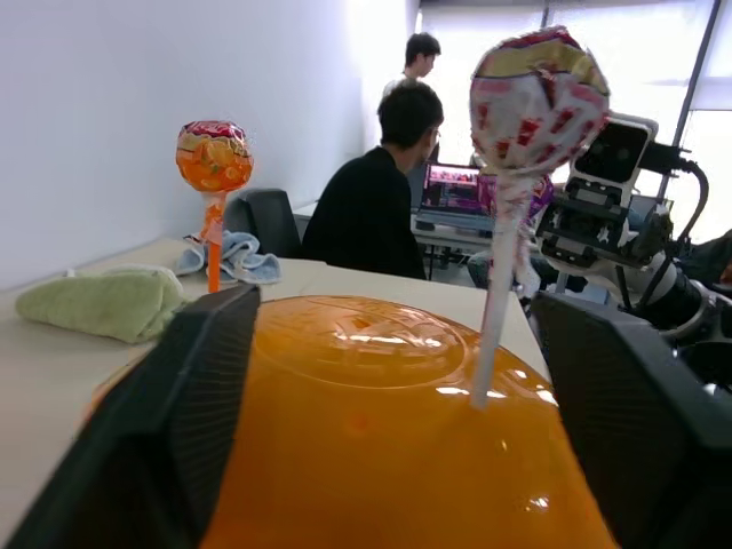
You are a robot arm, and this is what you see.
I'm trying to tell which is farther from the camera, point <182, 412> or point <620, 221>. point <620, 221>
How much distance lies between point <629, 494> and point <596, 200>, point to point in inches? 11.0
I want to know how far point <620, 221> is from point <182, 412>. (in inches) 12.9
What's the camera's distance to point <674, 463> in inches? 2.6
Between point <571, 203> and point <112, 341>, which is at greater depth? point <112, 341>
